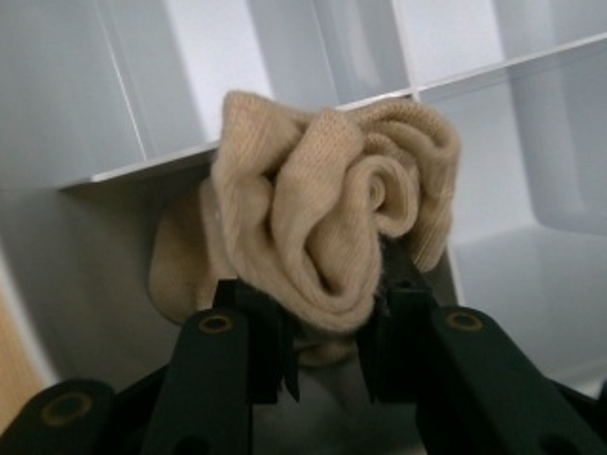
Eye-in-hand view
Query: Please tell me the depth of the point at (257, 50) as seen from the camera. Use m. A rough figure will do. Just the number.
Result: 0.13
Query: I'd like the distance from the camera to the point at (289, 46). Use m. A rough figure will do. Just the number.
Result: 0.14
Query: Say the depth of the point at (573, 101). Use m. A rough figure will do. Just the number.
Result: 0.14
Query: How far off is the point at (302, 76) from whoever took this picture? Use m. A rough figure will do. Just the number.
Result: 0.14
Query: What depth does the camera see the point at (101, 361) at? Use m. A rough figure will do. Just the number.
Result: 0.14
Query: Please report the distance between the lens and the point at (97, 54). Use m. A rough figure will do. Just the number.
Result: 0.13
